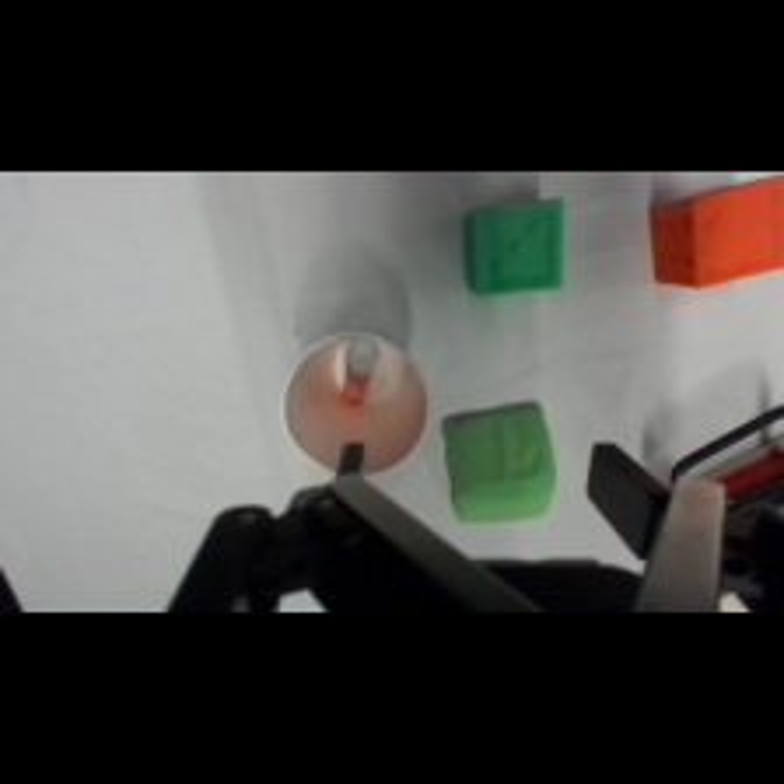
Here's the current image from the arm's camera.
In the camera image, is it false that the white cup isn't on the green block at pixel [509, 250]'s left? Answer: Yes
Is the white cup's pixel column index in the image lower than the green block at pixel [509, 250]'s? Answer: Yes
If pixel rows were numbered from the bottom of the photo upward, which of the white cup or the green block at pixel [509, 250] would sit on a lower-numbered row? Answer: The white cup
